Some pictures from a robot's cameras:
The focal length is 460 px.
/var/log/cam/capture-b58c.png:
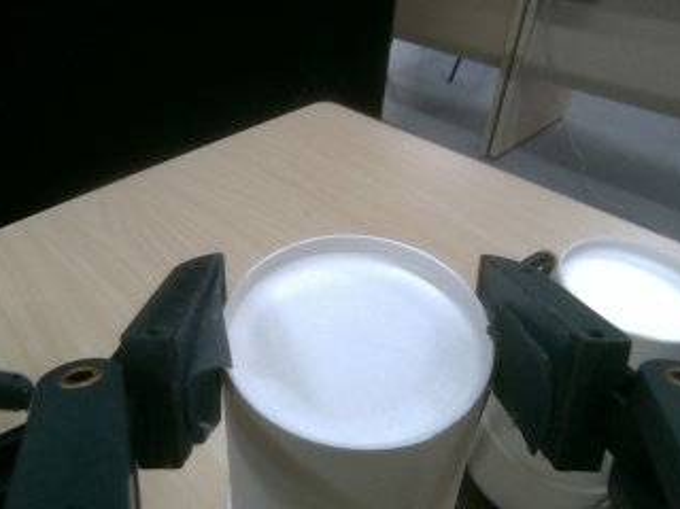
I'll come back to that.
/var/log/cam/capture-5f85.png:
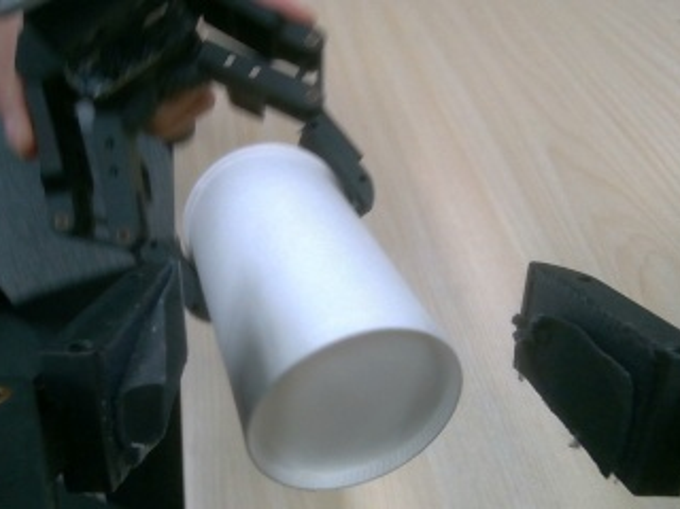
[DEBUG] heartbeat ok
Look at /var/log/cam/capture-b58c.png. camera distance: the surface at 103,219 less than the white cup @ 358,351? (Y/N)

N.

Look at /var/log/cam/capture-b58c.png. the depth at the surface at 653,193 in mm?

It's about 1622 mm away.

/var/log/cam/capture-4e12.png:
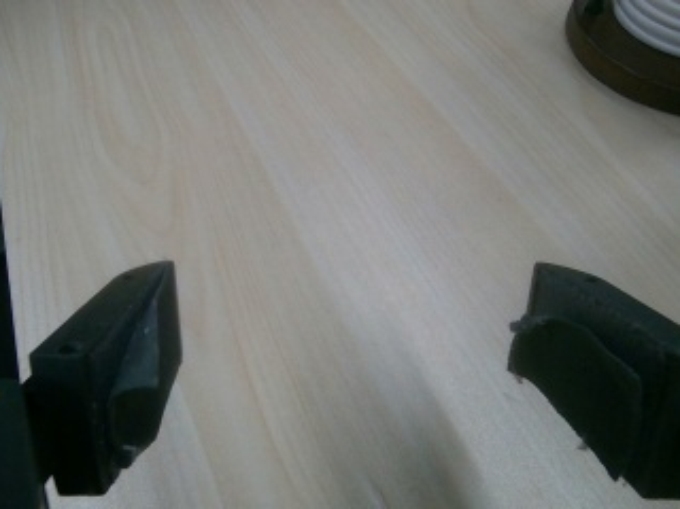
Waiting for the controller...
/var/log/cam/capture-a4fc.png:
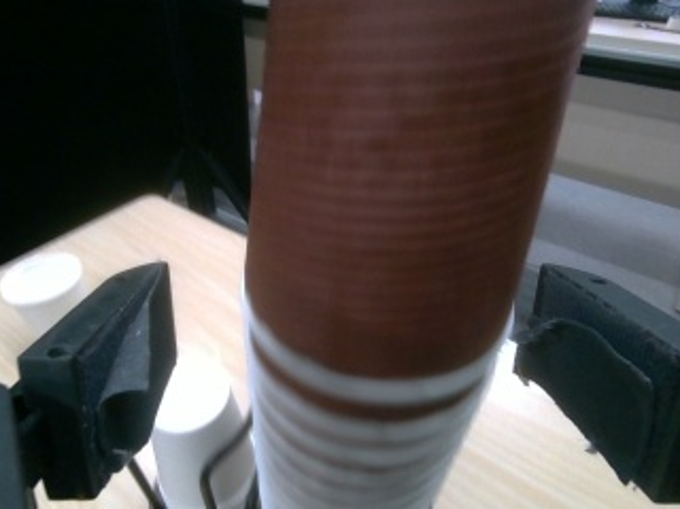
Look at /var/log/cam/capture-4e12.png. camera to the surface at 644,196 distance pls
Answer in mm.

About 180 mm.

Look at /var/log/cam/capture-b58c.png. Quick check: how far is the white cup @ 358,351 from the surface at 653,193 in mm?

roughly 1871 mm

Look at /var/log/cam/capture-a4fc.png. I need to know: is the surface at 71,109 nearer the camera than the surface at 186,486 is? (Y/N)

N.

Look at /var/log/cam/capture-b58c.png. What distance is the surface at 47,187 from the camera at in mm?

879 mm or so.

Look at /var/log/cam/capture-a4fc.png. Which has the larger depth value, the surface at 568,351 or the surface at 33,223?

Farther: the surface at 33,223

